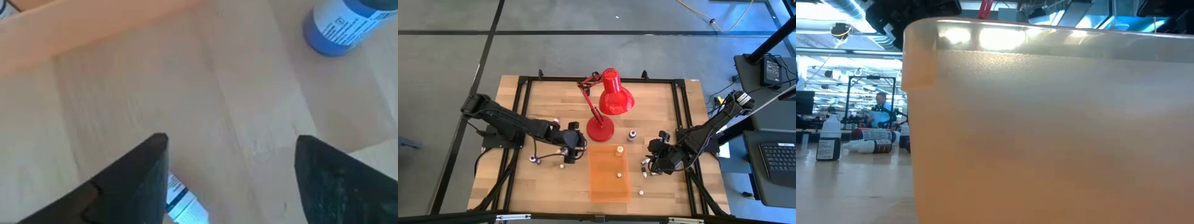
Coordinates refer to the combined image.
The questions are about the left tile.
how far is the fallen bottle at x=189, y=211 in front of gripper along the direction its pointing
66 millimeters along the approach axis.
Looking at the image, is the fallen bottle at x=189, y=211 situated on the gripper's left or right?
left
